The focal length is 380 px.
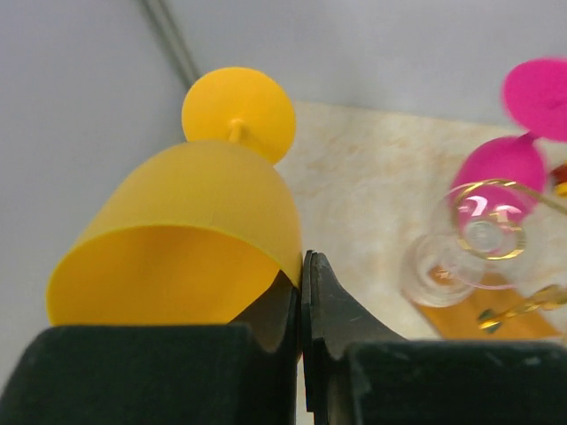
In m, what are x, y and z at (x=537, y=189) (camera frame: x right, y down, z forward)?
(0.222, -0.020, 0.320)

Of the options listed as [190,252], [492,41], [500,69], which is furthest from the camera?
[500,69]

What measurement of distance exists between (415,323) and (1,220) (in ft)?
1.684

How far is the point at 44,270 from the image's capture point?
475 mm

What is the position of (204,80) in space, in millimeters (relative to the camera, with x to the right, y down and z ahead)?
(-50, -84, 246)

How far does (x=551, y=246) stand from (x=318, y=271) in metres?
0.571

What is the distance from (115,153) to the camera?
1.832ft

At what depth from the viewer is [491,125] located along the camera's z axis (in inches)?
24.90

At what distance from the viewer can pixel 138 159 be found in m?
0.613

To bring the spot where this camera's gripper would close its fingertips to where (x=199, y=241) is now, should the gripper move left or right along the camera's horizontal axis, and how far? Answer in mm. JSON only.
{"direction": "left", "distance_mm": 45}

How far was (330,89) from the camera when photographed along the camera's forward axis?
664 mm

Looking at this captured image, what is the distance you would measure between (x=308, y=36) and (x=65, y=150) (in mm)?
368

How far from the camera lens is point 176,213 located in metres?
0.107

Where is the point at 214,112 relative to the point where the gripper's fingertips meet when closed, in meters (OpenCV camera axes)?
(-0.054, -0.085, 0.104)

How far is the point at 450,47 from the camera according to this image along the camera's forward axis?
0.525 metres

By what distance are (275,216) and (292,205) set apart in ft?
0.067

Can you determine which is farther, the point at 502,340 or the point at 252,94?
the point at 252,94

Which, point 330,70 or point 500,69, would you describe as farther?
point 330,70

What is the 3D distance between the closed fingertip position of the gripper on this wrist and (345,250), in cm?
44.4

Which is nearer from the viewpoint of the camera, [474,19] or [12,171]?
[12,171]

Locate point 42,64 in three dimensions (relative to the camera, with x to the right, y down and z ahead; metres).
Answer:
(-0.257, -0.159, 0.423)

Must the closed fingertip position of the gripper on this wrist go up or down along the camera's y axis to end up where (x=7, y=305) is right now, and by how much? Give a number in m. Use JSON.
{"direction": "down", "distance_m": 0.083}

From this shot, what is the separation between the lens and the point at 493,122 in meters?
0.631

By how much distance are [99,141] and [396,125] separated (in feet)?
1.529

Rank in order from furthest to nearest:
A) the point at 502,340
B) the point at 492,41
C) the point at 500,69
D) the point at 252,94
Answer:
the point at 500,69
the point at 492,41
the point at 252,94
the point at 502,340

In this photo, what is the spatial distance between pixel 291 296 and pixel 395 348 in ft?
0.224

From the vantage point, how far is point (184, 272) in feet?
0.529
